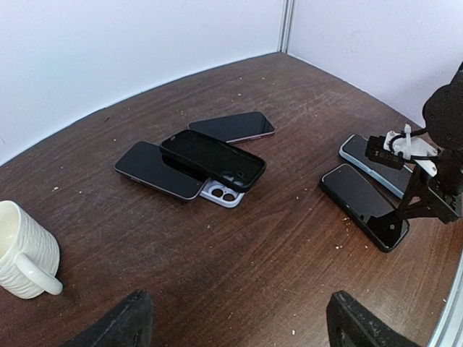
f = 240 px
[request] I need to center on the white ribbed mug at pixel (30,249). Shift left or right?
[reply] left
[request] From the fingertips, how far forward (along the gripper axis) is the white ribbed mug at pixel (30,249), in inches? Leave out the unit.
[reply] 3.1
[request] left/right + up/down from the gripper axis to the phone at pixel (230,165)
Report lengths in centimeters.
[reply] left 1.4, then down 3.4
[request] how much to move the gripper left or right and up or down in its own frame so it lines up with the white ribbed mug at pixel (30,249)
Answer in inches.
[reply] left 9.0, then down 2.4
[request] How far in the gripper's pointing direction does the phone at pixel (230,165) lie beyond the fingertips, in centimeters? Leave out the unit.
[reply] 25.6
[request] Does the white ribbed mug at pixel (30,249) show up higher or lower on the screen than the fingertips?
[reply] higher
